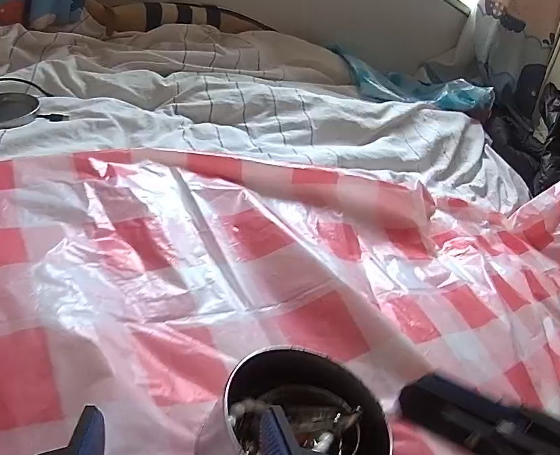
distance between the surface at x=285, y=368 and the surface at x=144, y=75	56 centimeters
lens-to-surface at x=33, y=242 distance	26 centimeters
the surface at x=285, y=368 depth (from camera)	23 centimeters
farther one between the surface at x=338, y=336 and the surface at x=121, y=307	The surface at x=338, y=336
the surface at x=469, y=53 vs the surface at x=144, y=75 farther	The surface at x=469, y=53
